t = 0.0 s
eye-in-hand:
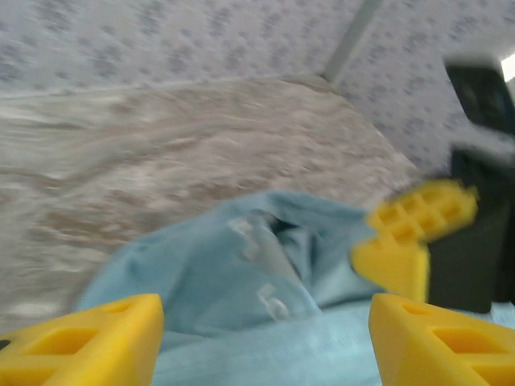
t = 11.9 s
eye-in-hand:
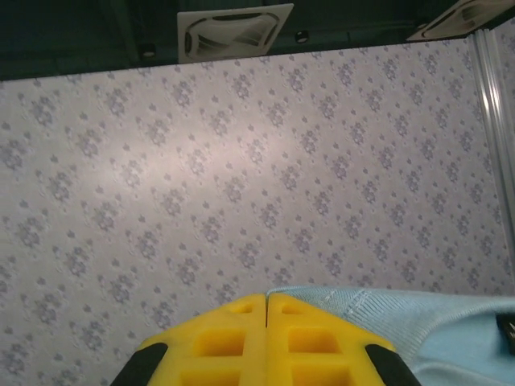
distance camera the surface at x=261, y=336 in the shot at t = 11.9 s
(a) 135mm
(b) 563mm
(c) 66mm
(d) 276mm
c
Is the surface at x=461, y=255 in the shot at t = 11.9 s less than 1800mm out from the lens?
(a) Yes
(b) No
a
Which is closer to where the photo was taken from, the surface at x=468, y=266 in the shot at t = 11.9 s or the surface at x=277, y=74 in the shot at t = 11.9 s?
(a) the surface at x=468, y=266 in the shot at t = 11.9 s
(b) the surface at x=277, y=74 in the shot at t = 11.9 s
b
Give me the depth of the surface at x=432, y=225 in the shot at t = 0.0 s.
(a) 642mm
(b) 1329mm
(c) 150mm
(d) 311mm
c
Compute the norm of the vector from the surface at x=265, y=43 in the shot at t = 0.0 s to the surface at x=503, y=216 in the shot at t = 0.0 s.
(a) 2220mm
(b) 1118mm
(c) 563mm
c
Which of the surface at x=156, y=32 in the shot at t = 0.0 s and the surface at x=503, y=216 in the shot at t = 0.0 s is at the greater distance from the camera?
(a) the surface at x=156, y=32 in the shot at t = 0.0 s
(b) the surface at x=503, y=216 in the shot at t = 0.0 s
a
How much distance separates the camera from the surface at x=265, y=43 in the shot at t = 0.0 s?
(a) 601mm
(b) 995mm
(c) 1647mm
a
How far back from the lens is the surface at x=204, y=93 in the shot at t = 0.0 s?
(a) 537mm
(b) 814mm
a
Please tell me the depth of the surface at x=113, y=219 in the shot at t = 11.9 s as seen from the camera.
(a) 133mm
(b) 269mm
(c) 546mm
c
